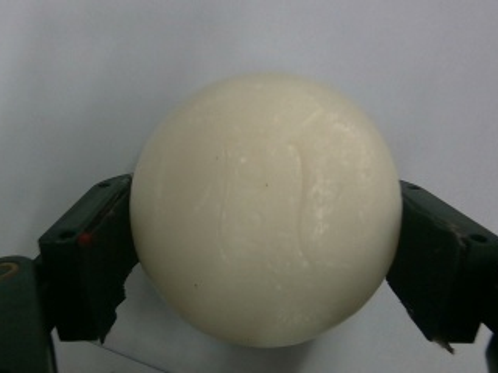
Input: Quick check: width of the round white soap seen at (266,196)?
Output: Approx. 6.1 cm
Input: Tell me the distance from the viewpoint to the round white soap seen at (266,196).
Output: Approx. 6.8 cm
